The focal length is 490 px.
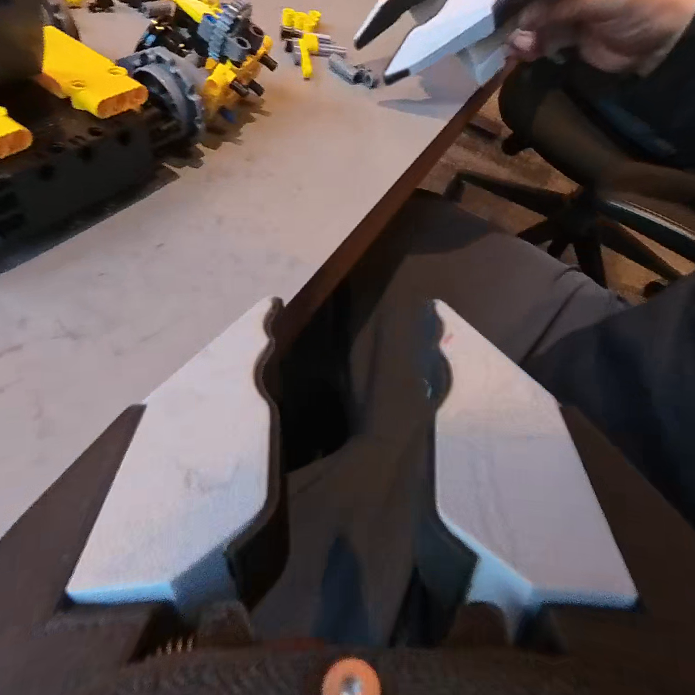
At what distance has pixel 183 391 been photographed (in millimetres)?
97

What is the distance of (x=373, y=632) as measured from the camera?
19.1 centimetres

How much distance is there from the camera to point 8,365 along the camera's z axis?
0.155m

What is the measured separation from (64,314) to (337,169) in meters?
0.145

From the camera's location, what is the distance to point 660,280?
130.8 centimetres

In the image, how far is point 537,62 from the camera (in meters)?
0.852

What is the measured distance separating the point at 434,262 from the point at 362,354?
9.6 cm

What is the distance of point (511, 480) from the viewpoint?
0.254 feet

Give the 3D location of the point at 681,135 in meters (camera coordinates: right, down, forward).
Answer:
(0.232, -0.147, 0.336)

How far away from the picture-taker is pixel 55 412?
0.149m

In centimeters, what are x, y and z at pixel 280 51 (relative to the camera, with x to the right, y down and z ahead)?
(-4.1, -18.5, 30.9)

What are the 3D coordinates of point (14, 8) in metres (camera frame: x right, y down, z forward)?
(-0.103, -0.105, 0.154)

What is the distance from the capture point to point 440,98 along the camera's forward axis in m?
0.313

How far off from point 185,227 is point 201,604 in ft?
0.555

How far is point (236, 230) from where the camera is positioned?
209 millimetres
